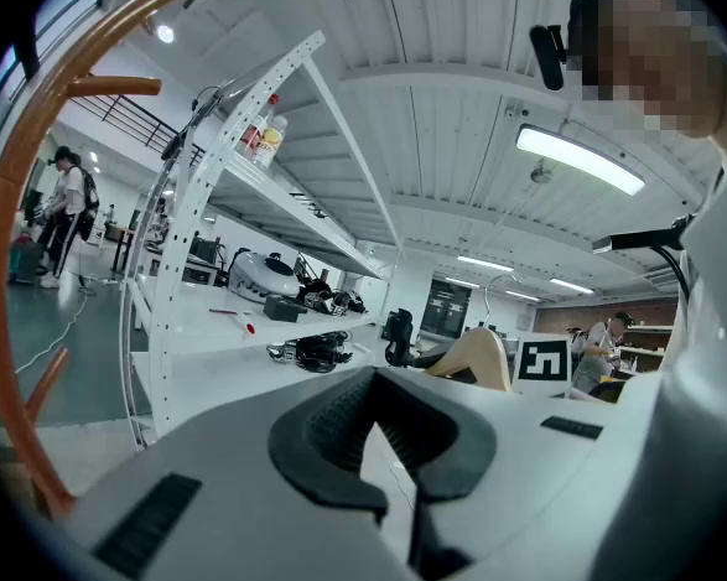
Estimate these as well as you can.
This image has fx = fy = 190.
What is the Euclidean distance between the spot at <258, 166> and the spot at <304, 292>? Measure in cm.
93.5 cm
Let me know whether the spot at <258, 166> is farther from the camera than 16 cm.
yes
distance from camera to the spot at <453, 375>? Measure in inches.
8.8 in
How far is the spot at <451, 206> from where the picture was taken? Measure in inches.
103.2 in
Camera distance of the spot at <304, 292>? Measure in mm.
1262 mm
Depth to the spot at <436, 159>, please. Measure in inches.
72.9 in
